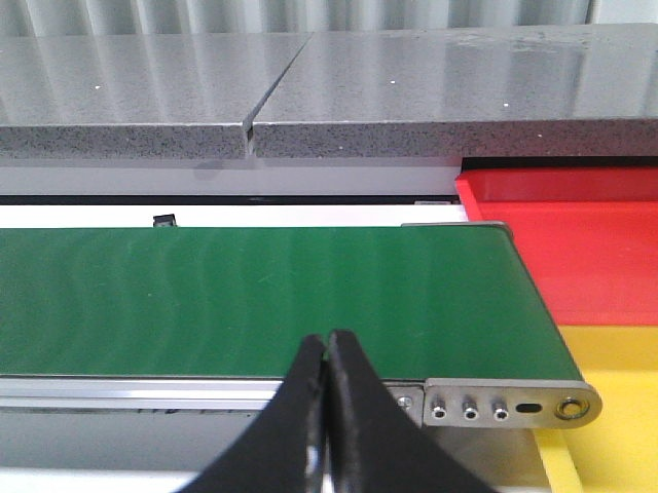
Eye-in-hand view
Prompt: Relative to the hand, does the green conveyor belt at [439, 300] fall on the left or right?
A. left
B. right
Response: B. right

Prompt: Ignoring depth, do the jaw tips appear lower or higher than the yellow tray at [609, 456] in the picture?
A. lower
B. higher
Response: B. higher

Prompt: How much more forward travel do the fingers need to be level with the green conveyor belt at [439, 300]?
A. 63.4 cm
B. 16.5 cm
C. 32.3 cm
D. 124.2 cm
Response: B. 16.5 cm

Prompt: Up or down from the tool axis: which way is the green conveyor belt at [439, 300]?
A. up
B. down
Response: B. down

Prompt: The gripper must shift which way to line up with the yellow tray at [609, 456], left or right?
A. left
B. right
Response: B. right

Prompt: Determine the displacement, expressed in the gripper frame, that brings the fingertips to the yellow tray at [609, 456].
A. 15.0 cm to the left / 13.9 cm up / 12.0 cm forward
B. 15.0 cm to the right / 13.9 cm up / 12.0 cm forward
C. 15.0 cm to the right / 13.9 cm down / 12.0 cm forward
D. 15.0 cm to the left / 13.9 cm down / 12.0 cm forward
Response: C. 15.0 cm to the right / 13.9 cm down / 12.0 cm forward

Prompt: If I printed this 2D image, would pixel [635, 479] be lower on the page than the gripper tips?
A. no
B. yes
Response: B. yes

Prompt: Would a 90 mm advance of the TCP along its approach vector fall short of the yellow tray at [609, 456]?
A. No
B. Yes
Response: B. Yes

